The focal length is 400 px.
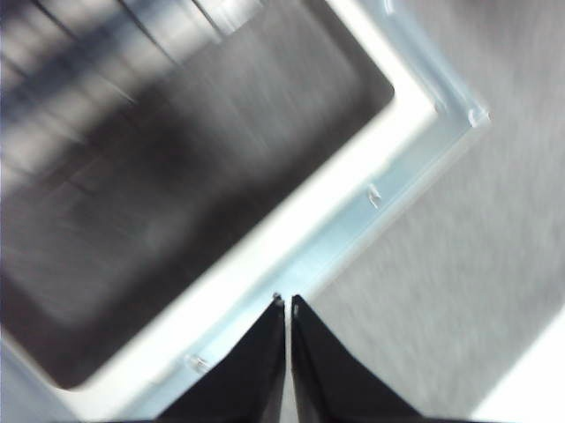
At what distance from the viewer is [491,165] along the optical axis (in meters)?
0.277

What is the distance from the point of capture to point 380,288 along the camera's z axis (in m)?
0.256

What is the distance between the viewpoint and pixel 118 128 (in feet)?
0.745

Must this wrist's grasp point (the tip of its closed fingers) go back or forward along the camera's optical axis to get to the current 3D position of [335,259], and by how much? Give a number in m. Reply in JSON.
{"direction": "forward", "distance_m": 0.073}

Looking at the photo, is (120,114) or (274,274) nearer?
(274,274)

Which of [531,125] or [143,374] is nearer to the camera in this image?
[143,374]

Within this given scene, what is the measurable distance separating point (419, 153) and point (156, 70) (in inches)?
6.16

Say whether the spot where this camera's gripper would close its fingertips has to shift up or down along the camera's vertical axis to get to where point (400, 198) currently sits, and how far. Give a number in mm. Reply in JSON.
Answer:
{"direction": "up", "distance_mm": 34}

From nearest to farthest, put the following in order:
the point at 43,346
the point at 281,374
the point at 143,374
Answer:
the point at 281,374 < the point at 143,374 < the point at 43,346

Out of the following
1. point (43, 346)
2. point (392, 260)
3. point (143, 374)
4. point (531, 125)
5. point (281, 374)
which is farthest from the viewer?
point (531, 125)

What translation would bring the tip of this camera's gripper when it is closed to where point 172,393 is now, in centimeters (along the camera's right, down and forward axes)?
(-5.4, 5.7, 5.4)

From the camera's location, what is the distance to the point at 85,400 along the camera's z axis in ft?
0.591

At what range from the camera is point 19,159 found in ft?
0.708

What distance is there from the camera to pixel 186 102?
9.28 inches

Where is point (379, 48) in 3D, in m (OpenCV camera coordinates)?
(0.050, -0.090, 0.221)

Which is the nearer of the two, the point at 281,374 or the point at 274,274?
the point at 281,374

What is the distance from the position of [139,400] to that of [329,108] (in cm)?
19.2

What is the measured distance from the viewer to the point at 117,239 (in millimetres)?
224

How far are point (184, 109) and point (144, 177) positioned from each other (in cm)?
4.6

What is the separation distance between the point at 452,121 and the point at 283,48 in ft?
0.361

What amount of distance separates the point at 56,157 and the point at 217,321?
127 millimetres

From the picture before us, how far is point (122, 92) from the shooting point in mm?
228

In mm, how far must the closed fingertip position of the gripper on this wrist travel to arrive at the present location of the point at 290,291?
69

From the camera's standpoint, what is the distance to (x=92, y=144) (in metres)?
0.224

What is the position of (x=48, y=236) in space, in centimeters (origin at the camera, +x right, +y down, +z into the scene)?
(-13.0, 1.3, 21.7)

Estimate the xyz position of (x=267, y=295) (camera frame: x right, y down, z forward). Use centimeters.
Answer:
(-1.1, 4.1, 19.8)

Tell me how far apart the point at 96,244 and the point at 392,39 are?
0.650 feet
